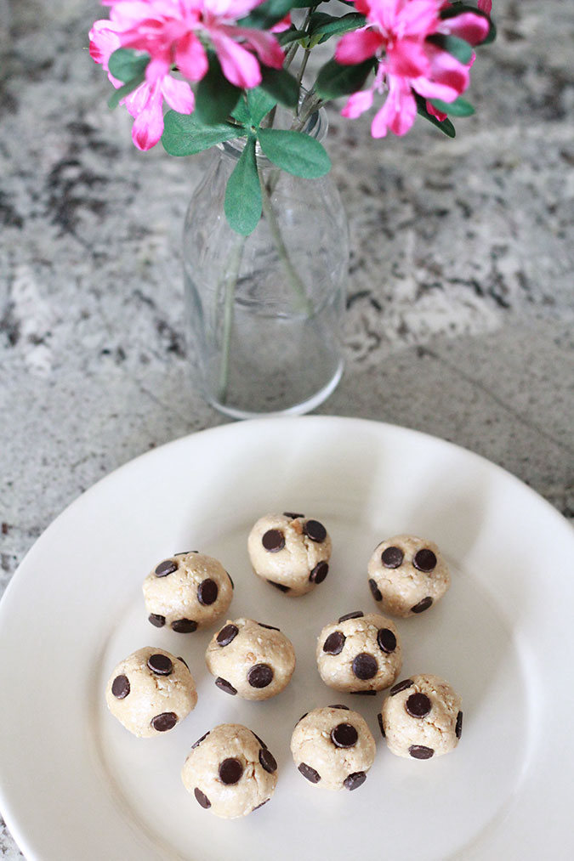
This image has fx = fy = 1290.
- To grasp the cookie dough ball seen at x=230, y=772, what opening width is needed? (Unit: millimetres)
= 32
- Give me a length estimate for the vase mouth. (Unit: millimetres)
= 40
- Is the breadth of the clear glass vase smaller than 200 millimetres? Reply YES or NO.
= YES.
